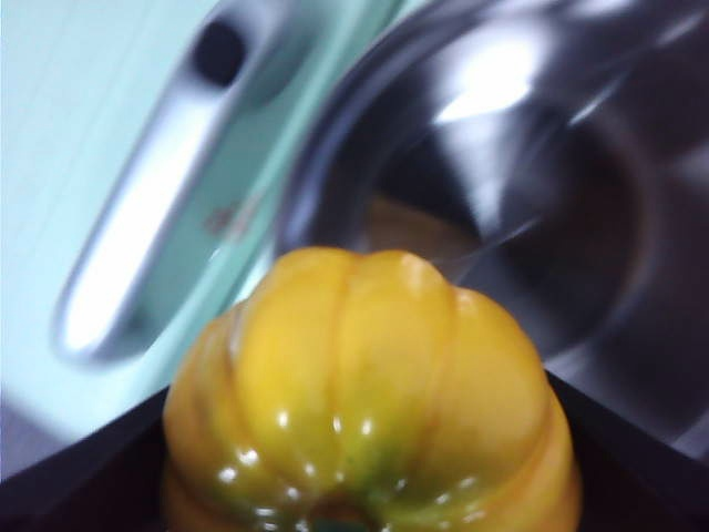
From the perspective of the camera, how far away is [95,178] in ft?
0.629

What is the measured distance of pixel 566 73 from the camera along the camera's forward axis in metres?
0.173

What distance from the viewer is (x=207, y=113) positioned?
152 mm

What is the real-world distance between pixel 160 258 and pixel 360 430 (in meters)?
0.134

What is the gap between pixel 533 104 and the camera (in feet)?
0.578

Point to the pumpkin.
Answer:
(366,398)

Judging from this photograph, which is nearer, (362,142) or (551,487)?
(551,487)

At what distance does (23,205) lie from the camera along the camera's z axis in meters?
0.198

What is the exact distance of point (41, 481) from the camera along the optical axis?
0.075m

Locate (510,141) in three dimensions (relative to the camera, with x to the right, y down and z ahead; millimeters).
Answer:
(53, -44, 180)

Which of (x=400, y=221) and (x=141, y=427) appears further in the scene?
(x=400, y=221)

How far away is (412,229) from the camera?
18.6 centimetres

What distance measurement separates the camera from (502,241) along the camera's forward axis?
18.5 cm

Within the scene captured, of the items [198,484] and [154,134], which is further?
[154,134]

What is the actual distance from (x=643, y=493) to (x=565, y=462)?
12 mm

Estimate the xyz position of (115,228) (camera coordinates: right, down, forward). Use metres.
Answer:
(-0.080, -0.011, 0.162)

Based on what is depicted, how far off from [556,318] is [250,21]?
14.7 centimetres

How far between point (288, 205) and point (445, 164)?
62 millimetres
